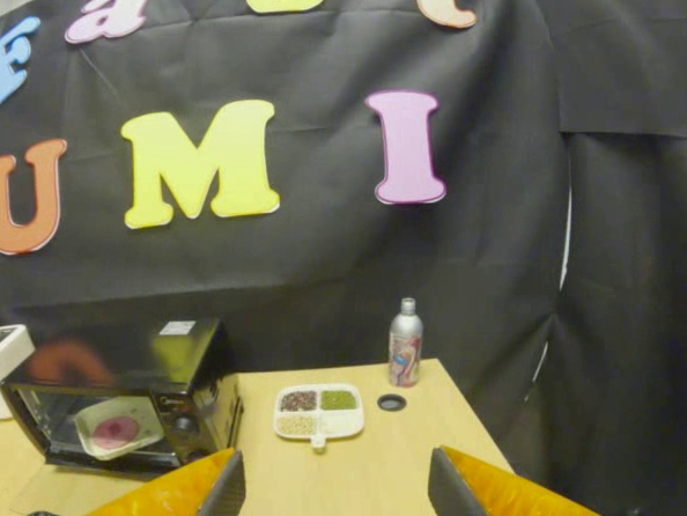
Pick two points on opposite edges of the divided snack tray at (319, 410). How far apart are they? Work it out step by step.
Real span ~ 15.4 cm
Edges: (274, 416), (363, 416)
Apparent span = 363 - 274 = 89 px
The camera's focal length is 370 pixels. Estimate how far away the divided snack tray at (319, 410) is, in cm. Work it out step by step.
Distance from the camera = focal length * real span / apparent span = 370 * 15.4 / 89 = 64.0 cm
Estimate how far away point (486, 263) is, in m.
0.839
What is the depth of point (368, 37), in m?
0.632
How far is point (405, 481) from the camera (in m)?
0.469
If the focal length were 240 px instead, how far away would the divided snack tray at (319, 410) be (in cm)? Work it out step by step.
Distance from the camera = focal length * real span / apparent span = 240 * 15.4 / 89 = 41.5 cm
